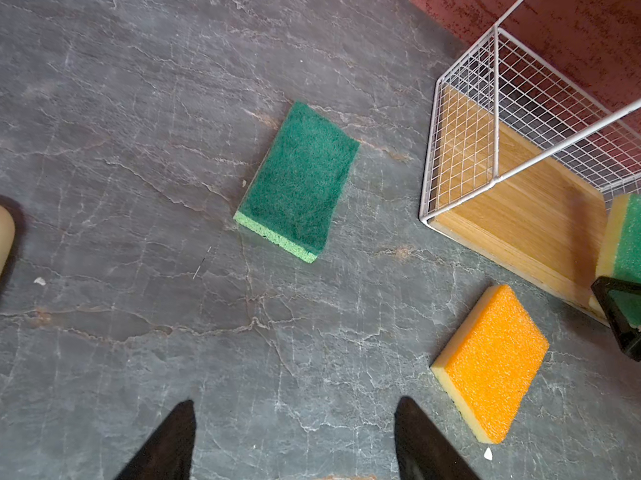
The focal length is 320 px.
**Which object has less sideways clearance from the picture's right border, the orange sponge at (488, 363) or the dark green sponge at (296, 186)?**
The orange sponge.

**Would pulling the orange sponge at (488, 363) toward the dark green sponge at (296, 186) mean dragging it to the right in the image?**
No.

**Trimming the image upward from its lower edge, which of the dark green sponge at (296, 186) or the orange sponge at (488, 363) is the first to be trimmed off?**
The orange sponge.

